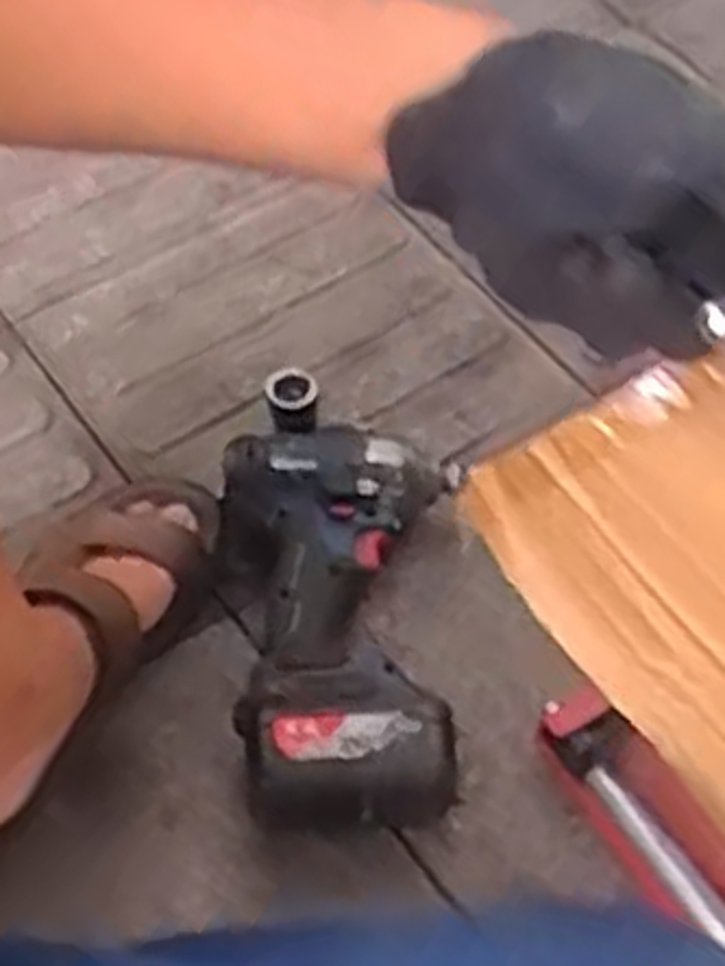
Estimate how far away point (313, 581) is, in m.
0.845
